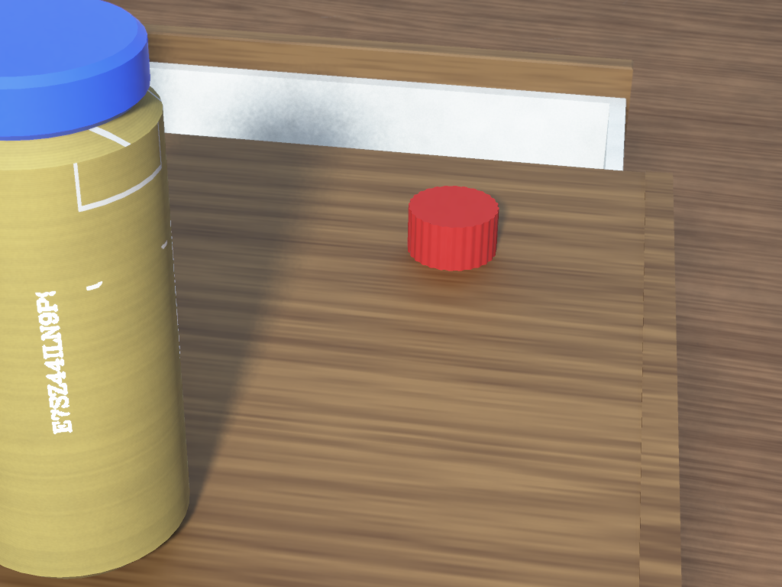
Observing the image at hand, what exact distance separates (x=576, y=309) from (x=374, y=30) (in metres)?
1.453

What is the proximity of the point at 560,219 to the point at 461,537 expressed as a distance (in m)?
0.193

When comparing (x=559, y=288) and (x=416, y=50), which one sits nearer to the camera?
(x=559, y=288)

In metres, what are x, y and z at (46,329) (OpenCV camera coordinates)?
(-0.081, 0.008, 0.340)

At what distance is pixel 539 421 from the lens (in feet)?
1.483

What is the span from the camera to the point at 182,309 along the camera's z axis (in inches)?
19.86

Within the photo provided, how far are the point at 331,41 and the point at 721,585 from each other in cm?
49.7

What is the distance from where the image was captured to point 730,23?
6.430 ft

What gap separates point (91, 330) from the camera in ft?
1.131

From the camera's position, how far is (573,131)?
2.449 ft

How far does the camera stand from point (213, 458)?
1.421ft

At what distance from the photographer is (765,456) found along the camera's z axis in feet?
3.749

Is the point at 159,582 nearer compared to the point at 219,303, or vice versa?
the point at 159,582

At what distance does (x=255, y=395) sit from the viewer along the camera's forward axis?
461 millimetres

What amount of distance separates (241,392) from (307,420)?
26 millimetres

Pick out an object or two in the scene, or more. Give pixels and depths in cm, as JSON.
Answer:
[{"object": "cap", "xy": [453, 228], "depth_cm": 52.1}]

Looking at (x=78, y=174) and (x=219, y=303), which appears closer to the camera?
(x=78, y=174)

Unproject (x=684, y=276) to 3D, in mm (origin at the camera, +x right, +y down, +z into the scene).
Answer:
(278, -16, 1381)
